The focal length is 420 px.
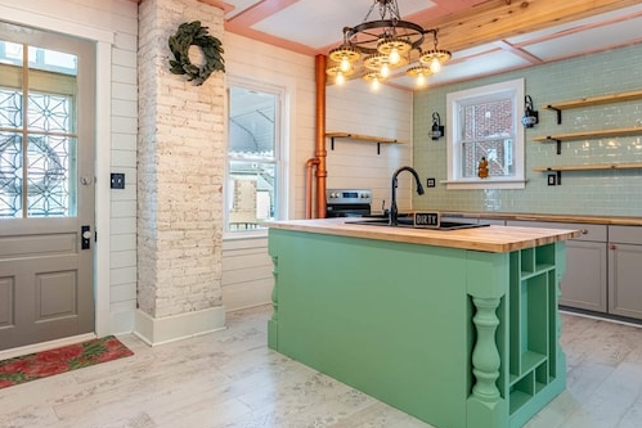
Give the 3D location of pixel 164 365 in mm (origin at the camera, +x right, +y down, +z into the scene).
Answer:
(-1042, 1009, 2951)

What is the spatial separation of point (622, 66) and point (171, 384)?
4730mm

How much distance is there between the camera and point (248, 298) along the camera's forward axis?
171 inches

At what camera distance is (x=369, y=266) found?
94.4 inches

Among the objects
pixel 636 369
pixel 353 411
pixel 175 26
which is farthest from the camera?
pixel 175 26

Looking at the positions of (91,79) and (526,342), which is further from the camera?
(91,79)

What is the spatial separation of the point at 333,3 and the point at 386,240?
2.16m

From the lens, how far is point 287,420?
2193mm

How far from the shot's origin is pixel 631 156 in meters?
3.91

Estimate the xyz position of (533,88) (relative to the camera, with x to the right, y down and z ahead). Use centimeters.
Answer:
(239, -142, 457)

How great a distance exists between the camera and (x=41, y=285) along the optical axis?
3285 mm

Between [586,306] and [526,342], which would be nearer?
[526,342]

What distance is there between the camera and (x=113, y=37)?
3431 millimetres

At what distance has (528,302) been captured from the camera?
7.60 ft

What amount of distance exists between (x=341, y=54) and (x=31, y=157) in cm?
238

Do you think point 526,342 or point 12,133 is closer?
point 526,342

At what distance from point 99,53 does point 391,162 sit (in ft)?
11.8

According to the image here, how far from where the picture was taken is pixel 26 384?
8.86 ft

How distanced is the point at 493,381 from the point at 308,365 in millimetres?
1301

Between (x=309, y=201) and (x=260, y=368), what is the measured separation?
7.34 ft

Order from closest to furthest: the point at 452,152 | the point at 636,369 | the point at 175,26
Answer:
the point at 636,369
the point at 175,26
the point at 452,152

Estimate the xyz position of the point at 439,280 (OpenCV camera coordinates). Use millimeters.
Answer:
(576, 322, 2037)

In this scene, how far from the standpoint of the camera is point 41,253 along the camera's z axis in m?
3.26
